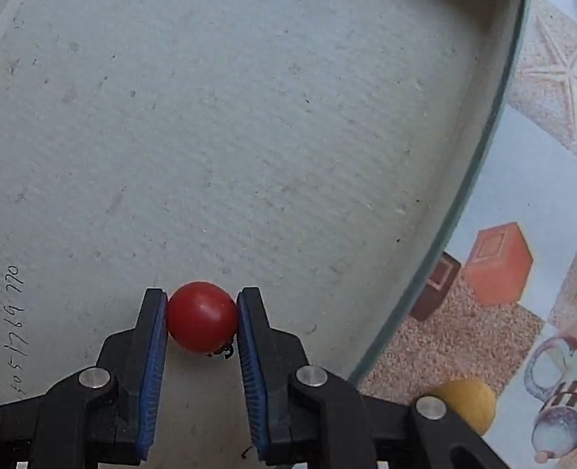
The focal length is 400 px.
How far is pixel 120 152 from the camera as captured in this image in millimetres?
133

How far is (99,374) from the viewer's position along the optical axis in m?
0.07

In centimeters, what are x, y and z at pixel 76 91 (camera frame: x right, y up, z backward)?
(-8.1, 5.6, -13.3)

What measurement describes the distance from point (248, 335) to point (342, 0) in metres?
0.12

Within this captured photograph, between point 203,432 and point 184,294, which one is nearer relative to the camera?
point 184,294

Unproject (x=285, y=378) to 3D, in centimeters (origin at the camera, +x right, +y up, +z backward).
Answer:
(0.0, -3.2, -8.4)

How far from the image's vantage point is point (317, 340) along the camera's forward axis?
0.14 meters

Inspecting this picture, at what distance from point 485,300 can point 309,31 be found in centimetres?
11.8

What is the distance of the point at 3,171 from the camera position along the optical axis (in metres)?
0.14

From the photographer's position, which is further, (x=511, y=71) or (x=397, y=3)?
(x=397, y=3)

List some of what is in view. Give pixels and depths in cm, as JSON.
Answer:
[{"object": "yellow fruit", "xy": [466, 405], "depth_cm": 12.1}]

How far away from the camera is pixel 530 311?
0.453 ft

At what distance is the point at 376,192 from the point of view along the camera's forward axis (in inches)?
5.26

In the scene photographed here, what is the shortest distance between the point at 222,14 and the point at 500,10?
0.11 metres

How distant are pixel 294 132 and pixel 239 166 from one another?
0.074ft

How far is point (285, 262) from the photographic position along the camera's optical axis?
0.442ft

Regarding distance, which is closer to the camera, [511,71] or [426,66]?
[511,71]

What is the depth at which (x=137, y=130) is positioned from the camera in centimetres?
13.3
